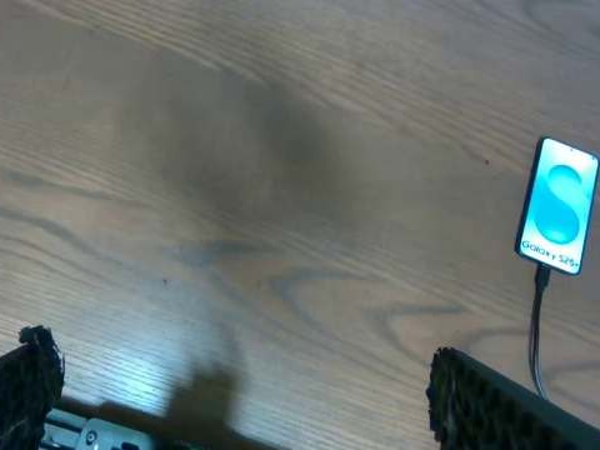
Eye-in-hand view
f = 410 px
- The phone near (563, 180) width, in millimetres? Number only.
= 80
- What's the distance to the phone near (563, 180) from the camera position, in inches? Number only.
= 18.8
